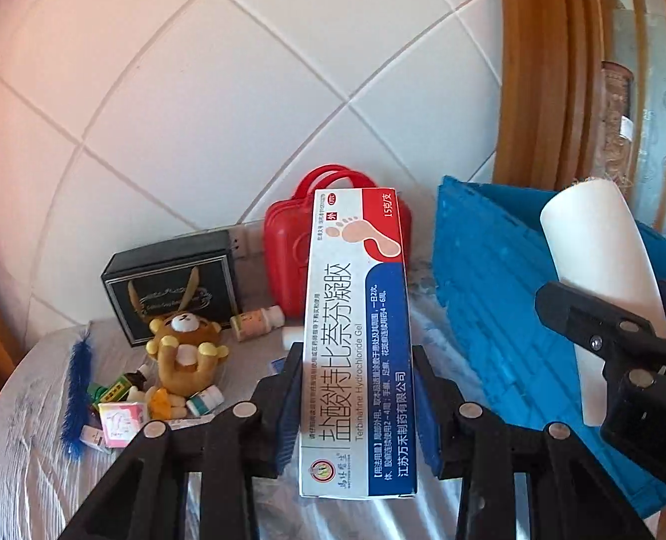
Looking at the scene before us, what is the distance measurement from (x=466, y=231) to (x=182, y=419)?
20.32 inches

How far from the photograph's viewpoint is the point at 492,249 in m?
0.354

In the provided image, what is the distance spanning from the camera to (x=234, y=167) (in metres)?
0.573

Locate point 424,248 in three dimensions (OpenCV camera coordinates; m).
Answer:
(0.260, -0.063, 0.841)

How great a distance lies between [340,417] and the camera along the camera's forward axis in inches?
3.81

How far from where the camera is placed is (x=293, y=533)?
256 millimetres

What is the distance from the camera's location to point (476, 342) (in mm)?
409

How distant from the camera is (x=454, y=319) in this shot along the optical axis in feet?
1.616

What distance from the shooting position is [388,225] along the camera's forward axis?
0.452 feet

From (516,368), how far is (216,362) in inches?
16.01

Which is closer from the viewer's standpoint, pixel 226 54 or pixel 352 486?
pixel 352 486

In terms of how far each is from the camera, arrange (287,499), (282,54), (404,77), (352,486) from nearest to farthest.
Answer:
(352,486)
(287,499)
(282,54)
(404,77)

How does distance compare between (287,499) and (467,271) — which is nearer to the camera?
(287,499)

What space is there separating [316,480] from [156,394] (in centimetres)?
42.0

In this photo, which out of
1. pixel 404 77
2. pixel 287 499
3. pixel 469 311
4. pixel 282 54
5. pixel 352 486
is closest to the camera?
pixel 352 486

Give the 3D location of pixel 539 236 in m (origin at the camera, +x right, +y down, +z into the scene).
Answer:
(0.215, -0.037, 0.268)

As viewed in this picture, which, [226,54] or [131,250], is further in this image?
[131,250]

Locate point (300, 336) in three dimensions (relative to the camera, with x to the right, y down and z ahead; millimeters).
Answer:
(-57, 115, 519)

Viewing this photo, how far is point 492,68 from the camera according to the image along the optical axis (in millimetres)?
637

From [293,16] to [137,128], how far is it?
37.6cm

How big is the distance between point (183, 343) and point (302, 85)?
1.729ft

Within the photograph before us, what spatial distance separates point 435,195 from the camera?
772mm

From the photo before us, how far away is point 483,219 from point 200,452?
405mm
